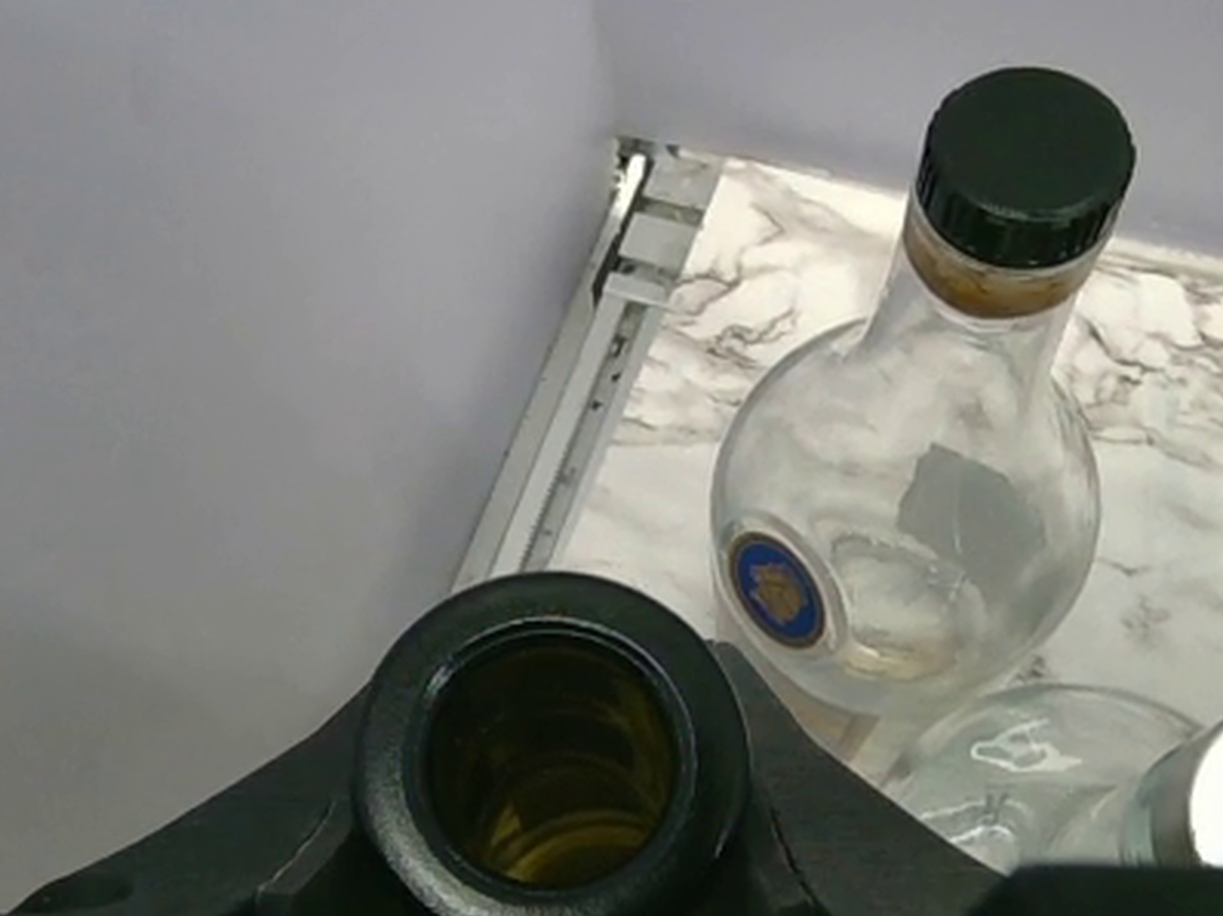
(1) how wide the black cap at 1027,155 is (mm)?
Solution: 28 mm
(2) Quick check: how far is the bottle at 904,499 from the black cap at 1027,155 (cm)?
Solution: 9.0 cm
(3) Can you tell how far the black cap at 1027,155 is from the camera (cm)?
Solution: 16.4 cm
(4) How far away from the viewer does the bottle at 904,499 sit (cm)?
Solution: 24.2 cm
